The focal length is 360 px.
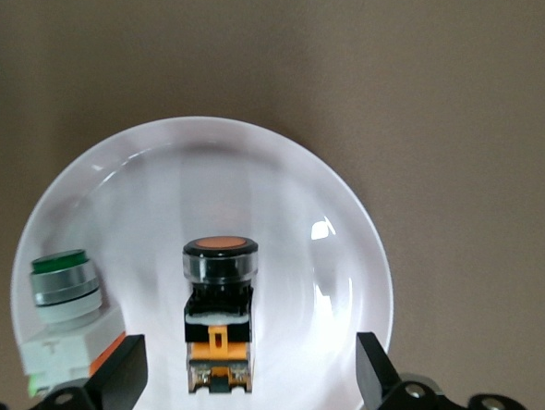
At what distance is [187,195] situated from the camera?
0.566ft

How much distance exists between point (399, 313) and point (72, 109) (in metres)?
0.198

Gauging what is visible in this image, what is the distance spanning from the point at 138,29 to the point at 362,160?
0.128 meters

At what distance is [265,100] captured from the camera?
0.177 m

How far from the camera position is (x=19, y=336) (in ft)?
0.553

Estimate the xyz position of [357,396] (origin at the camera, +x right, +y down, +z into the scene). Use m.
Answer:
(0.043, 0.096, 0.177)

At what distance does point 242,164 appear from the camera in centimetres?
16.9

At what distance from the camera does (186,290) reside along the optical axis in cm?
17.9

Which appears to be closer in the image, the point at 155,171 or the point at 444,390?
the point at 155,171

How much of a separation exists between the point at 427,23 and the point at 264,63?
8.1cm

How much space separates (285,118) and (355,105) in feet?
0.114

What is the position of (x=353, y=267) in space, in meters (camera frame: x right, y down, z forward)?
(0.040, 0.030, 0.174)

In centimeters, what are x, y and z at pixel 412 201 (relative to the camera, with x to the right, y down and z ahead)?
(7.1, -0.2, 18.1)

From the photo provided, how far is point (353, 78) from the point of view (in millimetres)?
175

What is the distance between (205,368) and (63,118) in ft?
0.458

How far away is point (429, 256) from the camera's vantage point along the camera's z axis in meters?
0.184

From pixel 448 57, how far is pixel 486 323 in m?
0.138

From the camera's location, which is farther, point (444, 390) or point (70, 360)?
point (444, 390)

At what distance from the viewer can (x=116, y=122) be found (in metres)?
0.178

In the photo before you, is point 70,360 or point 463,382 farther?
point 463,382

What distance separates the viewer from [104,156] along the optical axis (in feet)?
0.538
